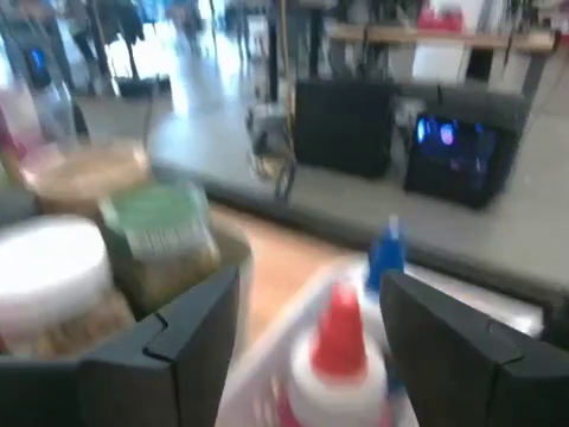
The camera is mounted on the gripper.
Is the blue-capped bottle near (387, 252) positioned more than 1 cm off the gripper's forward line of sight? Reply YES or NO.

YES

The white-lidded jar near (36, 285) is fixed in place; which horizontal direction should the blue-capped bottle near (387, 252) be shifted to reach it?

Left

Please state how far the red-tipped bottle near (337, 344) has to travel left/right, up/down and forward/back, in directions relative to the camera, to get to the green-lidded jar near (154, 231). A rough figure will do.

6 cm to the left / 3 cm up / 5 cm forward

